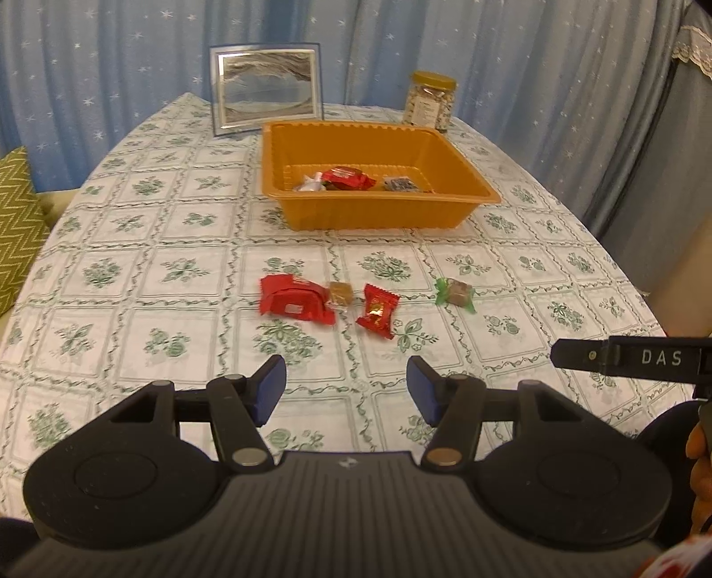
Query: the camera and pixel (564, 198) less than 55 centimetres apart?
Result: no
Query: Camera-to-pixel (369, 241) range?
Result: 36.2 centimetres
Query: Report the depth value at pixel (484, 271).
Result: 34.9 centimetres
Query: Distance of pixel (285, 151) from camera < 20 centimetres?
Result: no
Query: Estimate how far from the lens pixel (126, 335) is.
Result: 23.3 centimetres
